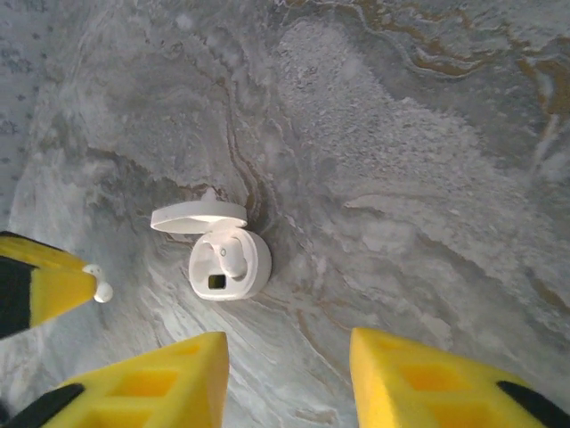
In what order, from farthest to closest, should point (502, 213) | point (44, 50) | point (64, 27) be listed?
point (44, 50) > point (64, 27) > point (502, 213)

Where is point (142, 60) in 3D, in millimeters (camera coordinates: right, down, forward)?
(-147, -157, 352)

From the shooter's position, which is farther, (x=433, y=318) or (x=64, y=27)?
(x=64, y=27)

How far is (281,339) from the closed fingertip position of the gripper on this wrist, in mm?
98

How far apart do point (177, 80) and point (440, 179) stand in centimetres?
24.3

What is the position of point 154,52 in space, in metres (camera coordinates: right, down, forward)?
(-0.129, -0.158, 0.337)

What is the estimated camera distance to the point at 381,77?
17.4 centimetres

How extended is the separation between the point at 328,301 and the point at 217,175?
122 mm

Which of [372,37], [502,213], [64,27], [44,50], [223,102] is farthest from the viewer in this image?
[44,50]

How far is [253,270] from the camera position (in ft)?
0.604

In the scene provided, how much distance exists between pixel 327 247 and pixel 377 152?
53mm

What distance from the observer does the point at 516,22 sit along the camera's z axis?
13.8cm

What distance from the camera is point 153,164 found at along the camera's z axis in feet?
0.992

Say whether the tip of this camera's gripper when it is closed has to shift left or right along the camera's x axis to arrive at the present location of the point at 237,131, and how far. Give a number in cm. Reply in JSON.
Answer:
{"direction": "left", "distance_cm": 3.4}

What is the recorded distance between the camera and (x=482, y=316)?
0.425 feet

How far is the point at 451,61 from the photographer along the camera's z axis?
152 mm

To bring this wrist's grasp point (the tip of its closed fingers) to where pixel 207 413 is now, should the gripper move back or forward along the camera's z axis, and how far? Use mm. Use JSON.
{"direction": "back", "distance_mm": 22}

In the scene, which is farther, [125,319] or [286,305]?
[125,319]

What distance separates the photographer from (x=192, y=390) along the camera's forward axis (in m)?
0.063

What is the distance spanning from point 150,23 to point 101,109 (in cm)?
11.5

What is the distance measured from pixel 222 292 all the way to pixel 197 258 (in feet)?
0.106

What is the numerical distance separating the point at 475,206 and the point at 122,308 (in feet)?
0.923

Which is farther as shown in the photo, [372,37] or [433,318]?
[372,37]

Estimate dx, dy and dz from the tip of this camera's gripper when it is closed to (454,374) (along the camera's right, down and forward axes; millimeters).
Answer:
(32, -4, -25)

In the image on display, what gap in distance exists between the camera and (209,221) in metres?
0.216

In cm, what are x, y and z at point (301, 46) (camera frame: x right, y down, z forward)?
(0.9, -10.3, 21.3)

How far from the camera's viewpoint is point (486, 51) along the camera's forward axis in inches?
5.66
